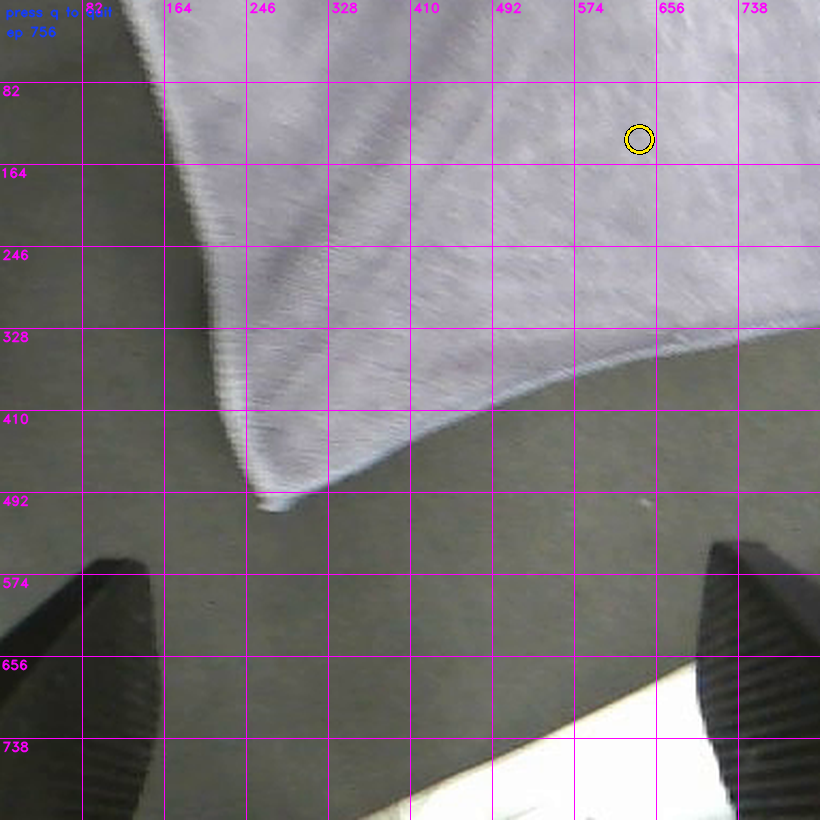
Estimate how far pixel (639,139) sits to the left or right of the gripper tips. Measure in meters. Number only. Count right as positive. 0.068
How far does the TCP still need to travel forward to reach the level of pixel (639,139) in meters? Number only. 0.214
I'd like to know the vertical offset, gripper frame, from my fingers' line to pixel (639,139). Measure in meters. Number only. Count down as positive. -0.019
